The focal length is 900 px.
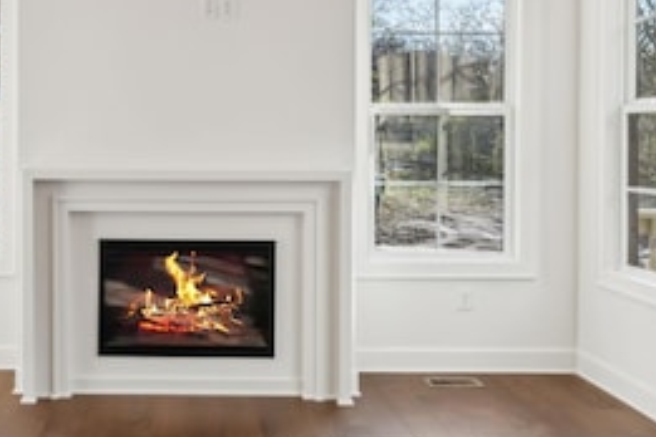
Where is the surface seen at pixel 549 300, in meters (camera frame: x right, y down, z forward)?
(1.10, 0.40, 4.93)

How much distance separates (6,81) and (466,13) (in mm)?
2449

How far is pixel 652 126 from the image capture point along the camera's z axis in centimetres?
438

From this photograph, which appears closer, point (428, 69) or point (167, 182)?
point (167, 182)

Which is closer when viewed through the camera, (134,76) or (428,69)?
(134,76)

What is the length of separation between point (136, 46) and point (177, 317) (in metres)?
1.30

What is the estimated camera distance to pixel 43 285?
4053mm

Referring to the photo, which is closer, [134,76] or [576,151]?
[134,76]

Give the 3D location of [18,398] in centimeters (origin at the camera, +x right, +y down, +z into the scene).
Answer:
(-142, 83, 402)

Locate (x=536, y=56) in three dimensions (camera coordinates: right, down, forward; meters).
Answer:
(1.04, -0.84, 4.80)

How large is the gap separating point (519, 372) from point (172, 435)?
6.61 feet

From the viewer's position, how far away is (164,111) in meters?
4.13

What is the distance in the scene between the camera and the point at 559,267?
4.92 m

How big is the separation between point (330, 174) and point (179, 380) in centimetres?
120

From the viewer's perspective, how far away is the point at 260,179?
162 inches

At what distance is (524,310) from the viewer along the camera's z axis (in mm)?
4912

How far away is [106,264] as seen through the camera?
4.18 meters

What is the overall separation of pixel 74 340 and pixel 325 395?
1.20 m

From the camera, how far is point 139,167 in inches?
161

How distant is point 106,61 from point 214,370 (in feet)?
5.07

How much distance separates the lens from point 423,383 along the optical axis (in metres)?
4.62
